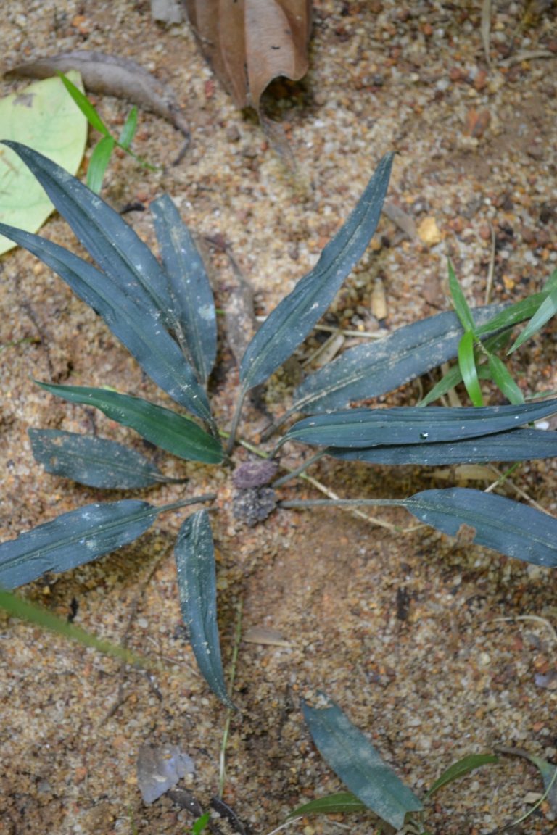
Going by longest dimension, the larger of the dark green lanceolate leaf at (315,285) and the twig at (491,267) is the dark green lanceolate leaf.
A gripper closing on the small green seedling at (475,356) needs an opening of about 1.8 in.
The dark green lanceolate leaf at (315,285) and the twig at (491,267) are 2.7 in apart.
